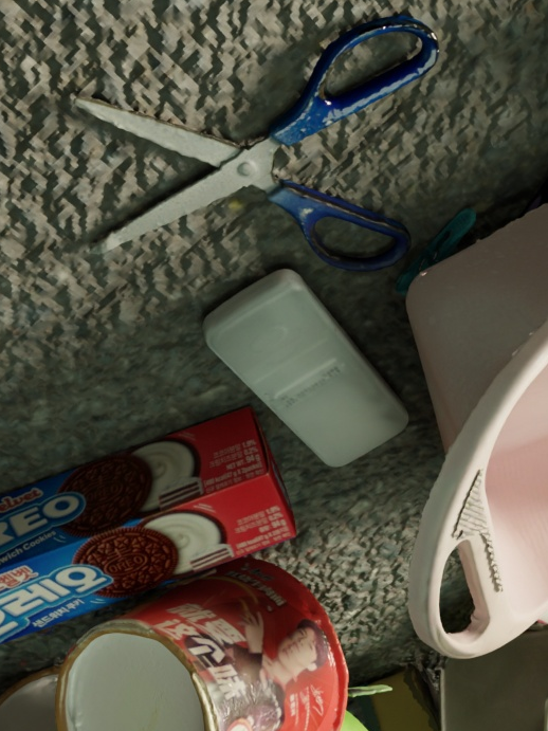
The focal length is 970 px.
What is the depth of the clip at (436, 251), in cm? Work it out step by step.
Edges: (475, 212), (398, 292)
Actual span ≈ 5.5 cm
Span in pixels = √((475 − 398)² + (292 − 212)²) = 111 px
Distance = focal length × actual span / span in pixels = 970 × 5.5 / 111 = 48.1 cm
